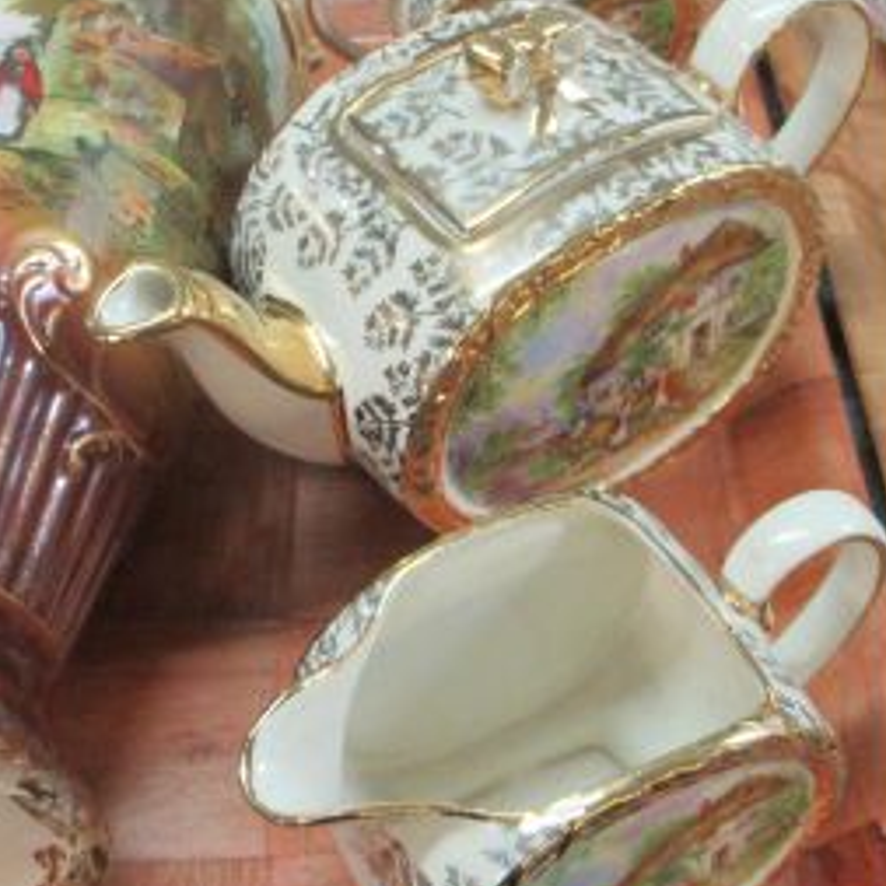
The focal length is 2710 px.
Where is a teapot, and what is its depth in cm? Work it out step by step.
Position in the image: (513, 246)
Edges: (197, 379), (863, 78)
Size in the image = √((863 - 197)² + (379 - 78)²) = 731 px
True size ≈ 19.1 cm
Distance from the camera = focal length × true size / size in the image = 2710 × 19.1 / 731 = 70.8 cm
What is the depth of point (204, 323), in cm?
66.6
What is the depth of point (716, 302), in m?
0.73
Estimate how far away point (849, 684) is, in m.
0.74
